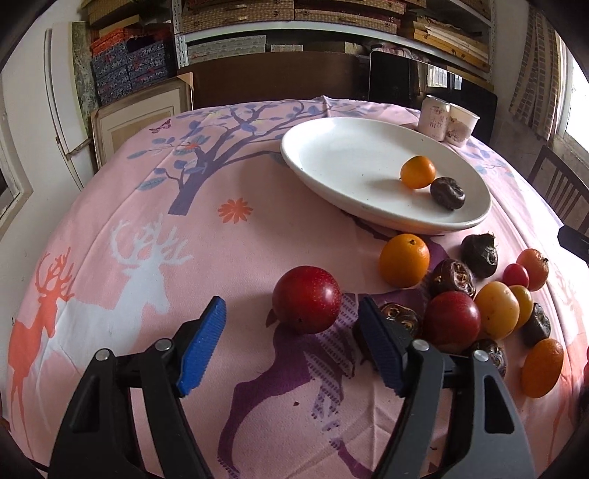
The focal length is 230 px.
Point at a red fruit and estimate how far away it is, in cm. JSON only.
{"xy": [305, 296], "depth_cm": 11.4}
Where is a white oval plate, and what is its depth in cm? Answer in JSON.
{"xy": [350, 160], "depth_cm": 26.0}
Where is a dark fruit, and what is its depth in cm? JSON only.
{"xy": [479, 251], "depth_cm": 14.4}
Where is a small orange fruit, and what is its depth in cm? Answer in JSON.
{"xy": [404, 261], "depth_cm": 13.2}
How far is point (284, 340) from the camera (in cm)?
12.8
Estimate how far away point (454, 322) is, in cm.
9.6
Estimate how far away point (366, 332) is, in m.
0.097
